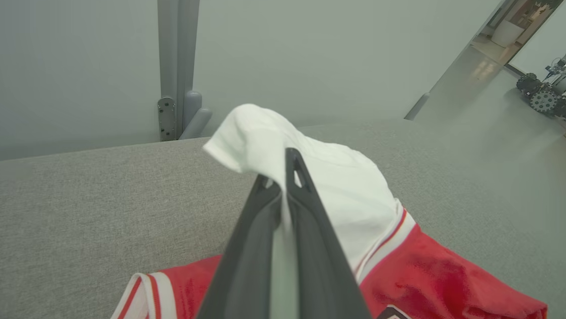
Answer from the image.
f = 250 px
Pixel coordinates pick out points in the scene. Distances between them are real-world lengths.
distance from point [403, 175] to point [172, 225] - 299 millimeters
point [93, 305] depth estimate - 153 millimeters
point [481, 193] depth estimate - 385 millimeters
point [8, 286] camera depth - 142 millimeters
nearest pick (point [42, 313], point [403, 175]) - point [42, 313]
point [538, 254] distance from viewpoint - 337 millimeters
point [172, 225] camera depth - 201 millimeters
